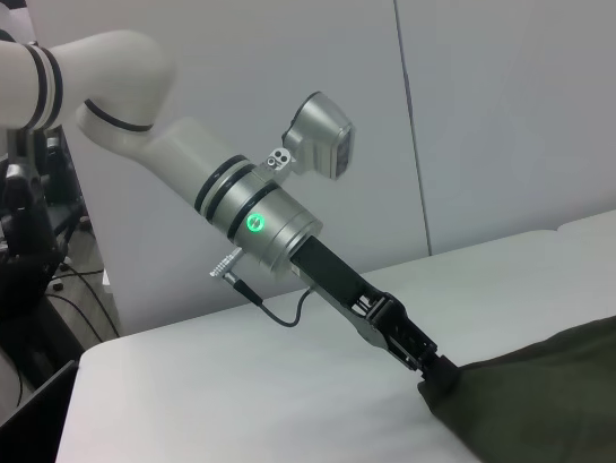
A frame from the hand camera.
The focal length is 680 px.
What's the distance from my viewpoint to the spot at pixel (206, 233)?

About 82.3 centimetres from the camera.

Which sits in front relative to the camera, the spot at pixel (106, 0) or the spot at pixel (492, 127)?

Going with the spot at pixel (106, 0).

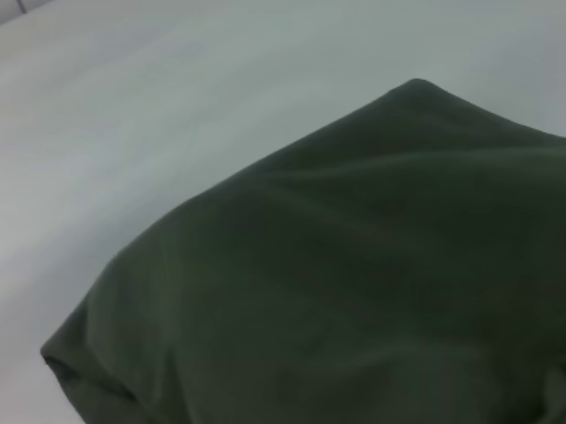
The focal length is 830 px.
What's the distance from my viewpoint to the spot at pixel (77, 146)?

About 56.0 centimetres from the camera.

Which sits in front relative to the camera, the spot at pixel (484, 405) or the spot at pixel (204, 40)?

Going with the spot at pixel (484, 405).

